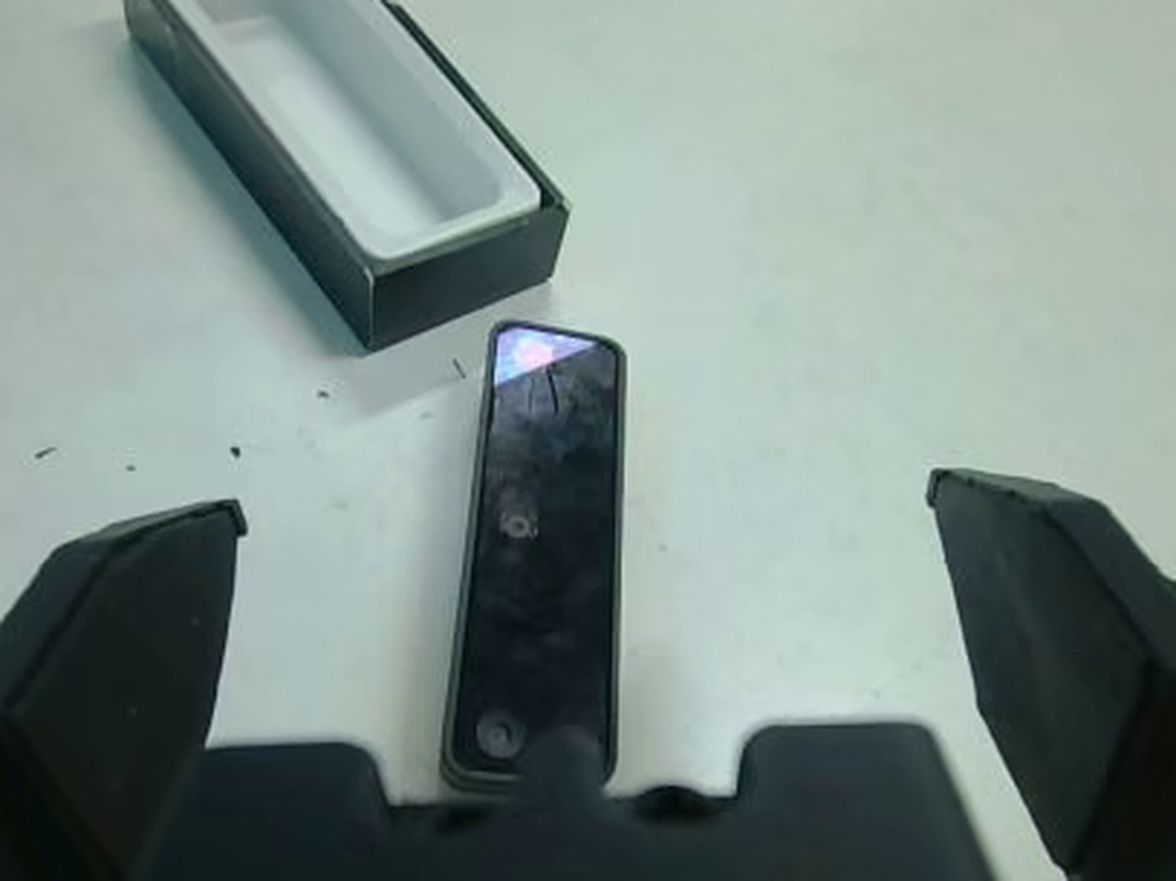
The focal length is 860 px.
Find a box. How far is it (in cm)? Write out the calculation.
Position in the image: (394, 183)
Edges: (241, 176), (426, 38)
Span in pixels = sqrt((426 - 241)^2 + (176 - 38)^2) = 231 px
Actual span ≈ 5.1 cm
Distance from the camera = focal length * actual span / span in pixels = 860 * 5.1 / 231 = 19.0 cm
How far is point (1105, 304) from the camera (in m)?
0.240
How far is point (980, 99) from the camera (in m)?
0.271
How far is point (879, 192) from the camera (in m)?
0.239
